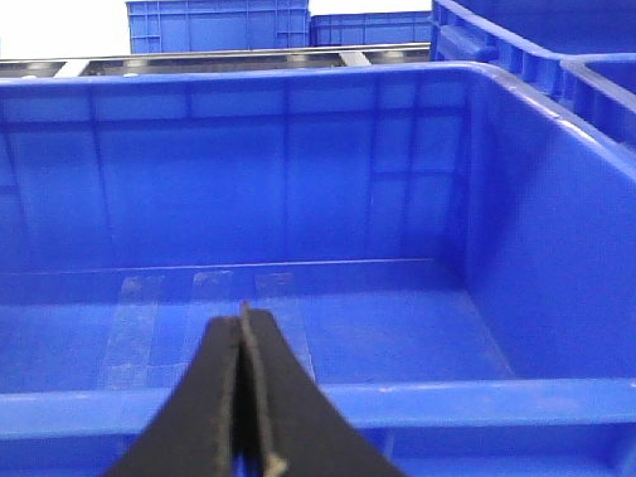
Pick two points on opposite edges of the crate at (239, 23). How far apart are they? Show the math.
Physical size ≈ 33.8 cm
Edge pixels: (130, 27), (309, 21)
Size in the image = √((309 − 130)² + (27 − 21)²) = 179 px
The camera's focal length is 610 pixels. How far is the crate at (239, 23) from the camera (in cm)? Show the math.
Distance from the camera = focal length × physical size ÷ size in the image = 610 × 33.8 ÷ 179 = 115.2 cm
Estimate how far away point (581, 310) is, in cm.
30.5
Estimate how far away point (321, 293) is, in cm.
44.6
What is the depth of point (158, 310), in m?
0.438
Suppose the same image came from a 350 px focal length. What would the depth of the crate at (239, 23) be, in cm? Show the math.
Distance from the camera = focal length × physical size ÷ size in the image = 350 × 33.8 ÷ 179 = 66.1 cm
